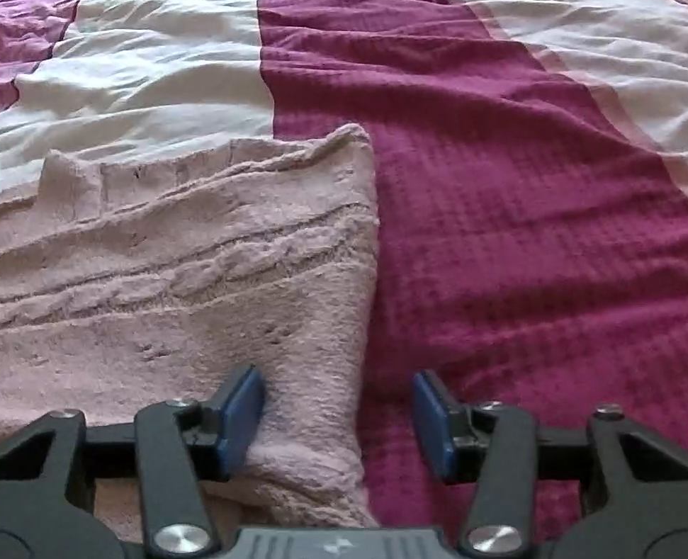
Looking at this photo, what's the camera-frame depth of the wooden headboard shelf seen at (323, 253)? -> I can't find the wooden headboard shelf in this picture.
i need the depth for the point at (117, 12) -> Approximately 58.2 cm.
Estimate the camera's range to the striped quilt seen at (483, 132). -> It's 24.3 cm away.
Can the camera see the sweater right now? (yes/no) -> Yes.
